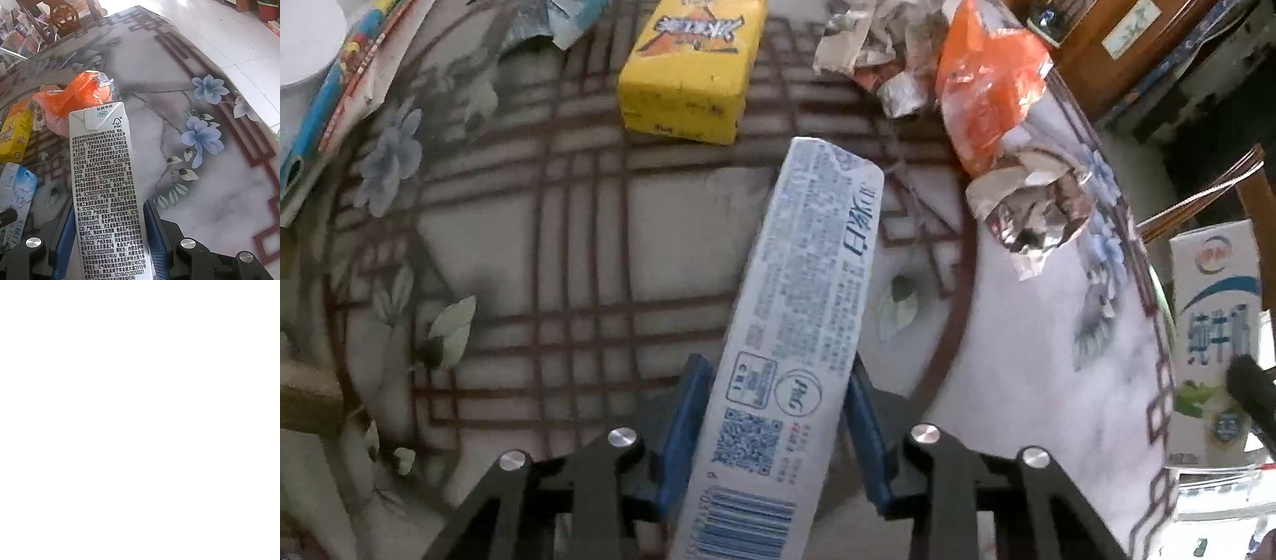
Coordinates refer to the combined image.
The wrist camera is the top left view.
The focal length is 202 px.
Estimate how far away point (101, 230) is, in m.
0.10
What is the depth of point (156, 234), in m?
0.09
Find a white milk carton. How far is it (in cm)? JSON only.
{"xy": [107, 191], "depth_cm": 11.0}
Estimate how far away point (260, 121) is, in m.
0.21
